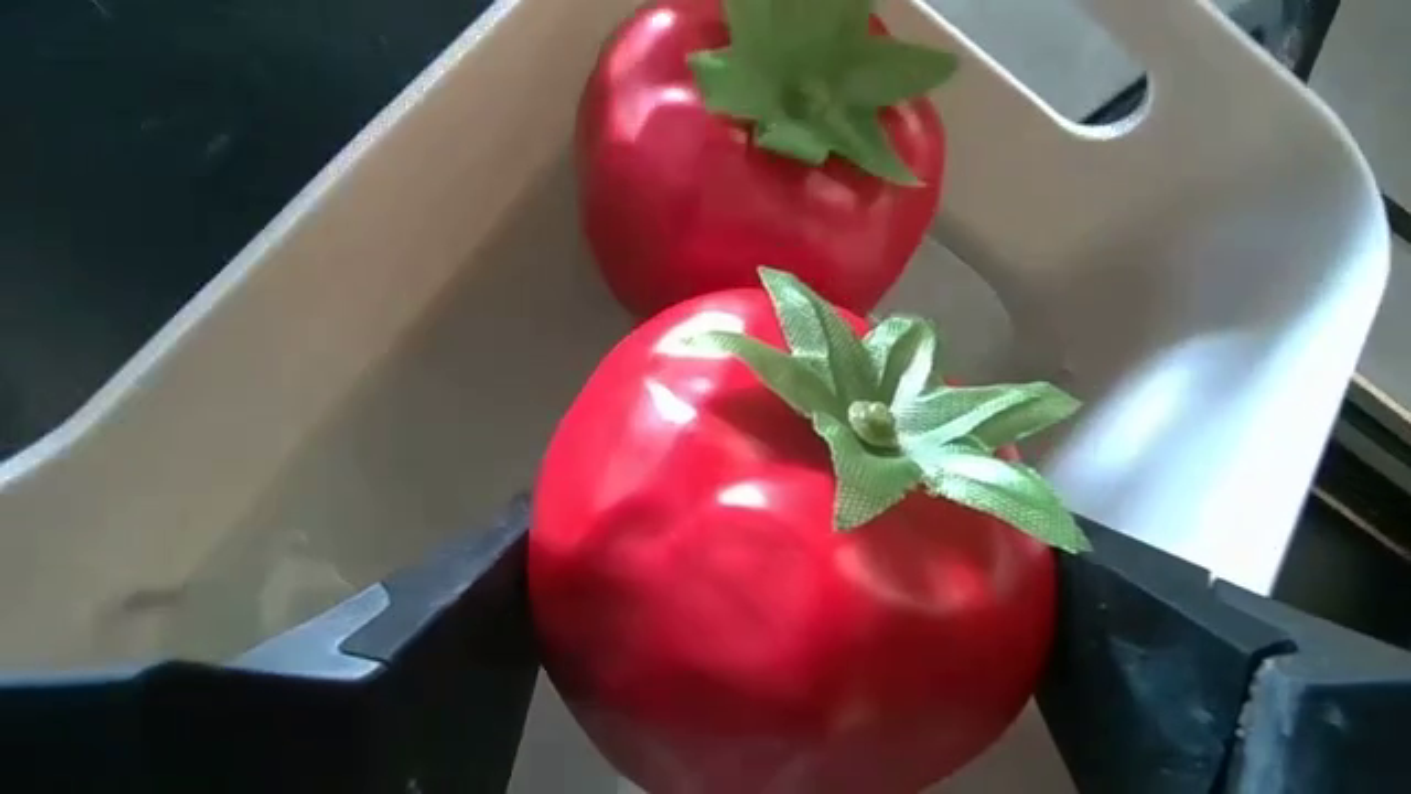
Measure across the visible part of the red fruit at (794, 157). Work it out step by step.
Physical span ≈ 6.2 cm
Edges: (578, 157), (942, 157)
Apparent span = 942 - 578 = 364 px
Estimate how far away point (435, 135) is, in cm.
11.3
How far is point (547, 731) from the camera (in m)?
0.14
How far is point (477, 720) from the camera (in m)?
0.07
